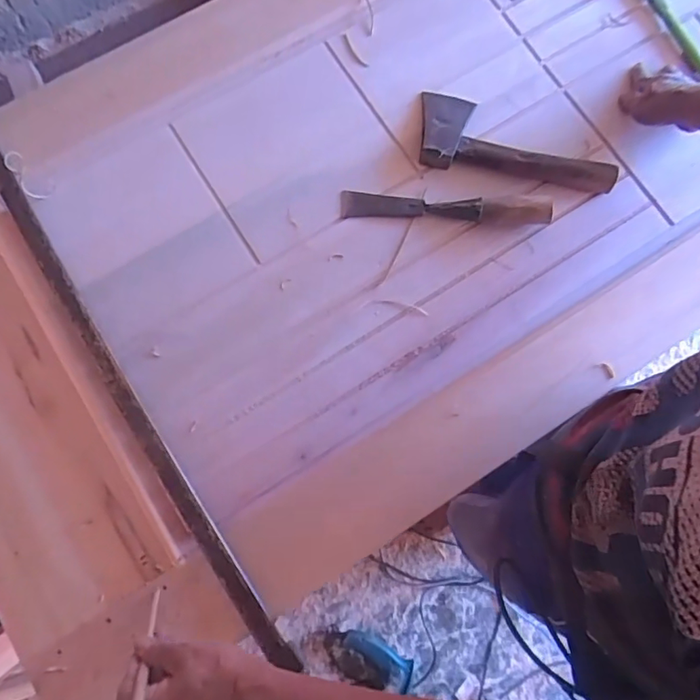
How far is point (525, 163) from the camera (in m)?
0.72
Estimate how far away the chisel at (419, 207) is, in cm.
71.4
